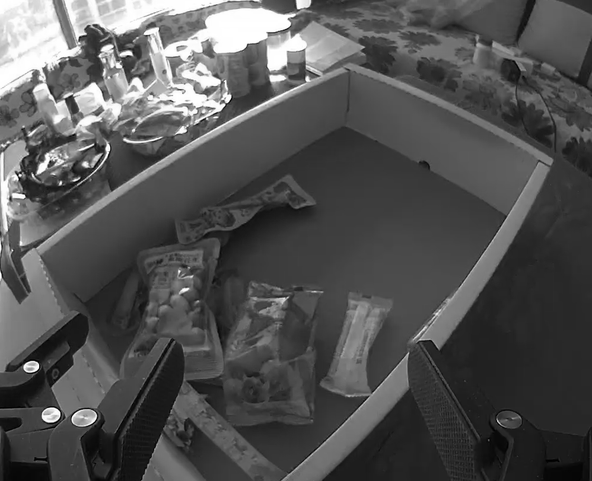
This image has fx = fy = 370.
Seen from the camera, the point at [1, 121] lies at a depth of 80 cm.
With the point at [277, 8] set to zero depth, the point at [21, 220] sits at -76 cm.
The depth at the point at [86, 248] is 33 cm.
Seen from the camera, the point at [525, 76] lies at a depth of 83 cm.
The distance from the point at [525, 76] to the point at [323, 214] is 87 cm.
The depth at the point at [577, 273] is 36 cm.
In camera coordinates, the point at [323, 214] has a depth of 43 cm.
